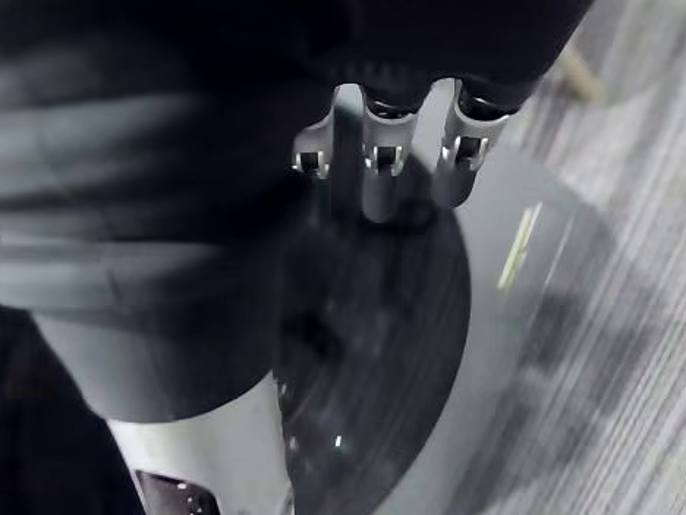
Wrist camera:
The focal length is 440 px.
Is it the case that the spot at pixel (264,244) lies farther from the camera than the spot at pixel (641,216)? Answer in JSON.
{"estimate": false}
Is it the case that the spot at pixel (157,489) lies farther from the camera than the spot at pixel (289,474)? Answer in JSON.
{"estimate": false}
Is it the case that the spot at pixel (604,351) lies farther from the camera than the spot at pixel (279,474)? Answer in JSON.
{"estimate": true}
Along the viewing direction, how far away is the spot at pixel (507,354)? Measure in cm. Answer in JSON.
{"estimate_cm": 64.1}
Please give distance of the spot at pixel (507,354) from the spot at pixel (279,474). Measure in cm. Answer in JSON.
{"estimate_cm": 62.9}
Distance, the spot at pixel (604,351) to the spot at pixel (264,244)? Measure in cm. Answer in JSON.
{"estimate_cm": 62.9}
